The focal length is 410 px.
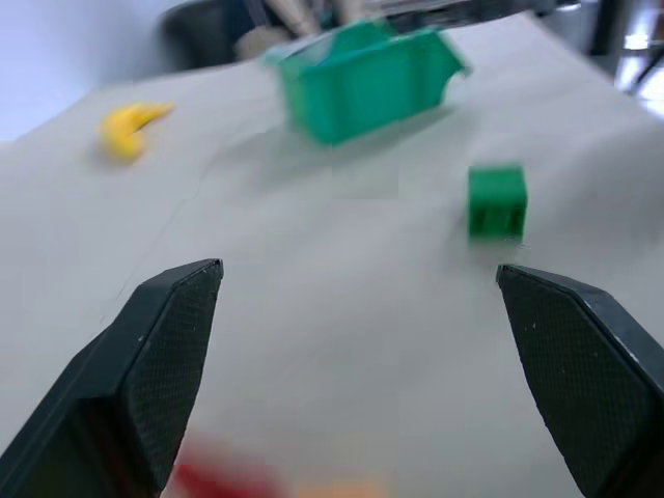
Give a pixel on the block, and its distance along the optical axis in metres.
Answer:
(497, 202), 0.240 metres

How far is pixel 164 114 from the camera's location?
25.33 inches

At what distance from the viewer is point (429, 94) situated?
15.36 inches

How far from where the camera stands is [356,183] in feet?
1.129

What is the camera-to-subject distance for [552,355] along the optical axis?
7.8 cm

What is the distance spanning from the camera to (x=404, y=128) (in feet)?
1.349

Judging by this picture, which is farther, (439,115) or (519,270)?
(439,115)

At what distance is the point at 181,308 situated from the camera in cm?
7.5

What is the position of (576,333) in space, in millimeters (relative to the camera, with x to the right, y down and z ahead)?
(43, 15, 71)

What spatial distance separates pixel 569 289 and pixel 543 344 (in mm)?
13

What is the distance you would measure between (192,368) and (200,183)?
0.356 m

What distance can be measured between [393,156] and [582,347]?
31.6 centimetres

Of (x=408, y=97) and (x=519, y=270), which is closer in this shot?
(x=519, y=270)

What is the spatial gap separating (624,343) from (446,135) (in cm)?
34.6

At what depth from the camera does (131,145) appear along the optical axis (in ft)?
1.637

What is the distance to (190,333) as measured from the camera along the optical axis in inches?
3.12

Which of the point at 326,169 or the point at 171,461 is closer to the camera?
the point at 171,461

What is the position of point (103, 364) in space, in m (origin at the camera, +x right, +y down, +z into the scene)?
(-0.033, 0.017, 0.059)
